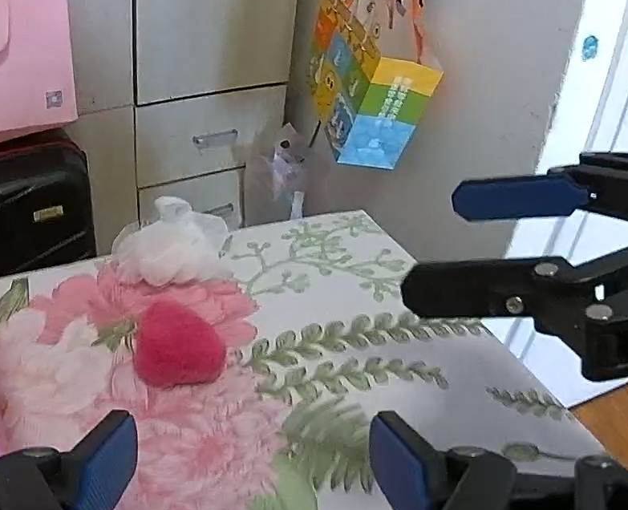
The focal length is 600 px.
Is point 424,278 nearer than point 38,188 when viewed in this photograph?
Yes

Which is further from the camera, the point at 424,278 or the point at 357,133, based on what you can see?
the point at 357,133

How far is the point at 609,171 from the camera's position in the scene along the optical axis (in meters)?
0.223

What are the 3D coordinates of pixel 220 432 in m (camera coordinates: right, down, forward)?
(-0.056, 0.109, 0.353)

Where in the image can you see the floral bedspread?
[321,350]

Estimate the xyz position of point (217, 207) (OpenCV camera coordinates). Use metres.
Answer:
(-0.216, -0.109, 1.341)

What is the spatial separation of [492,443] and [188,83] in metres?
0.947

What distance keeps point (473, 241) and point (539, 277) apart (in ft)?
2.423

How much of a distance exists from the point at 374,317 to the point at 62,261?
615 millimetres

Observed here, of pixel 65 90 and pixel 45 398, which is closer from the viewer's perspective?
pixel 45 398

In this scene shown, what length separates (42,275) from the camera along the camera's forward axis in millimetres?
439

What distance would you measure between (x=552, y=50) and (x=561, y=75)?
34 millimetres

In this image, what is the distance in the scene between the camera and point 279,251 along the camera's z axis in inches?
20.32

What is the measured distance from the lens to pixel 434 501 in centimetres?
10.1

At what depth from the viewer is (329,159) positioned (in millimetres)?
1192

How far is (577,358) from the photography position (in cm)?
113.4

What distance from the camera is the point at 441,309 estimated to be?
7.15 inches

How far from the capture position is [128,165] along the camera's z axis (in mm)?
1145
